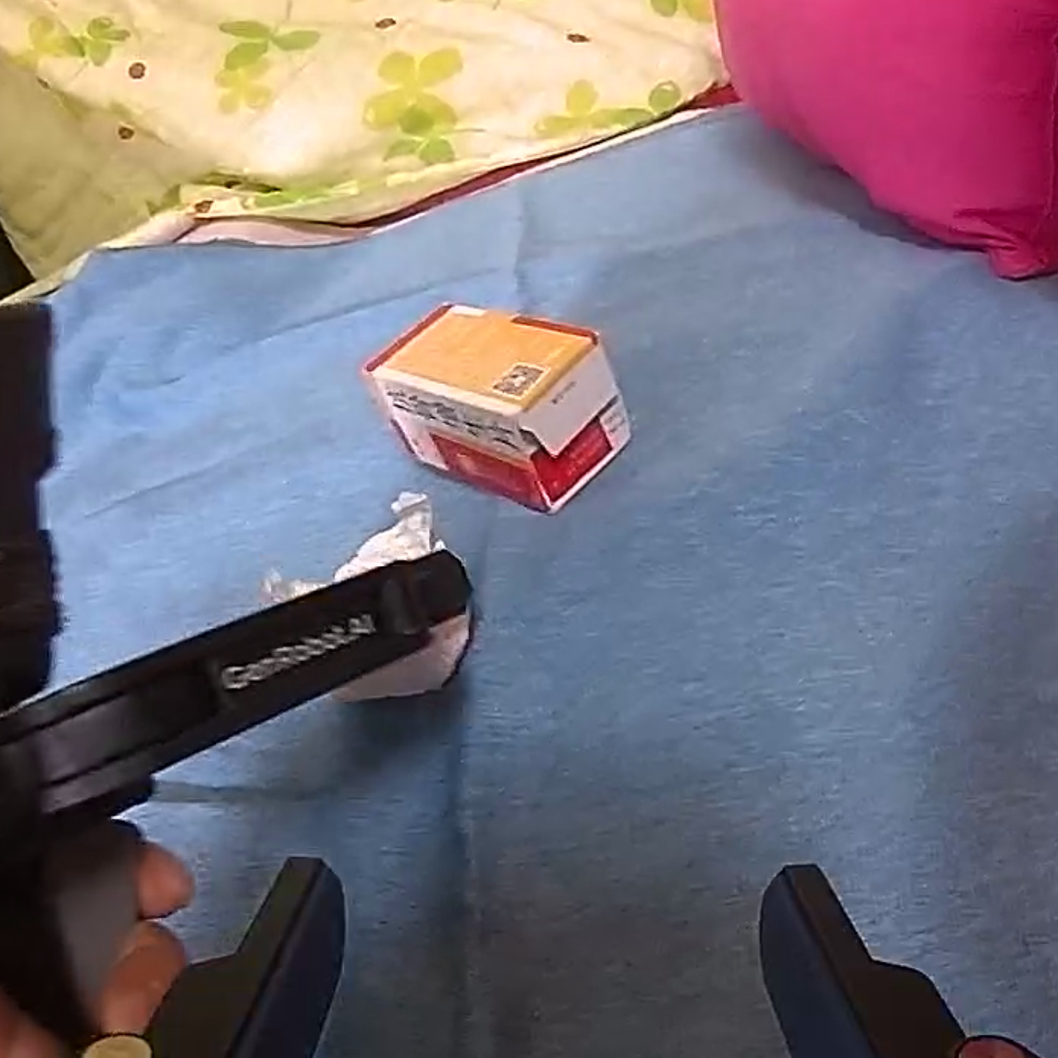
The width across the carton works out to 6.3 cm.
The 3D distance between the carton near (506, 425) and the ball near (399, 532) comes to 5.0 cm.
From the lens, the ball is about 28.1 cm away.
